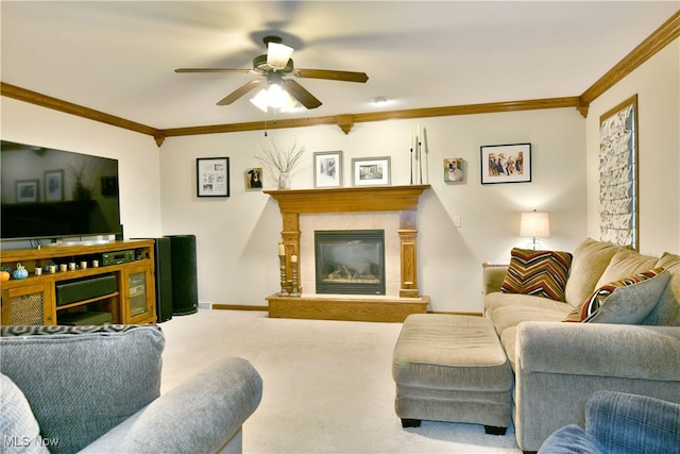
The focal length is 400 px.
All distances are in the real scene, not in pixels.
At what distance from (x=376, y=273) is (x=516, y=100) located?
2.44 m

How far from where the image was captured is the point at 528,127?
4340 millimetres

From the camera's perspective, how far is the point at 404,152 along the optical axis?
15.3 ft

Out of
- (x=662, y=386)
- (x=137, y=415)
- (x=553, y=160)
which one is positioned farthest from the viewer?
(x=553, y=160)

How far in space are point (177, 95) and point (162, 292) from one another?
2.23m

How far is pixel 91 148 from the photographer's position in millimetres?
4348

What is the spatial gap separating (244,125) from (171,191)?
4.49ft

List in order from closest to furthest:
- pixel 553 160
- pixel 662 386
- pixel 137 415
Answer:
pixel 137 415 < pixel 662 386 < pixel 553 160

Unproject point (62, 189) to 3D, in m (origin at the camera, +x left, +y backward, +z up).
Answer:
(2.59, -3.73, 0.35)

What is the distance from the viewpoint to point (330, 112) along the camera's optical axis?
461 centimetres

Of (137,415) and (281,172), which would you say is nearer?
(137,415)

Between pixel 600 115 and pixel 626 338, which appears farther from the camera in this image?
pixel 600 115

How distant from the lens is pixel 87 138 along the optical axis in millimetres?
4293

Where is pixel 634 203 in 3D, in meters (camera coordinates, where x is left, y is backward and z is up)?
(-2.31, -3.13, 0.18)

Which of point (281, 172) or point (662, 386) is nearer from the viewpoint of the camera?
point (662, 386)

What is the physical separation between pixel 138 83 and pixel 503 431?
3769 mm

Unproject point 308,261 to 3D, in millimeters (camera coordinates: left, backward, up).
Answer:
(385, -4902, -417)

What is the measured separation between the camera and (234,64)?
314cm

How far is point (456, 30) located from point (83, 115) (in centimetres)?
380

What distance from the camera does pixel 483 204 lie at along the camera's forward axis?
447 centimetres

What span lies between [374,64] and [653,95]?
2021 millimetres

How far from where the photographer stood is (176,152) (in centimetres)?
533

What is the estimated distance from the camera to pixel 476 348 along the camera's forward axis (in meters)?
2.23
